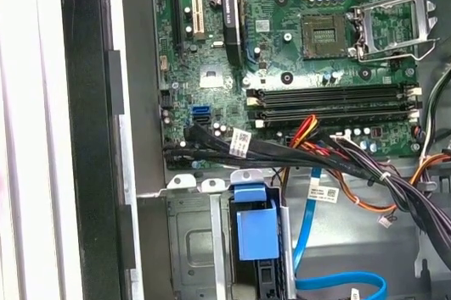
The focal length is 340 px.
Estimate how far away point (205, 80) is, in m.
0.315
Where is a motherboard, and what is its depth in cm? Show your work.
Pixel: (258, 54)
Endpoints: (159, 67), (415, 67)
Size in the image = 415 - 159 = 256 px
Actual size ≈ 24.3 cm
Depth = focal length × actual size / size in the image = 340 × 24.3 / 256 = 32.3 cm
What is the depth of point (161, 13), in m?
0.314
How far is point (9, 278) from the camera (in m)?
0.331
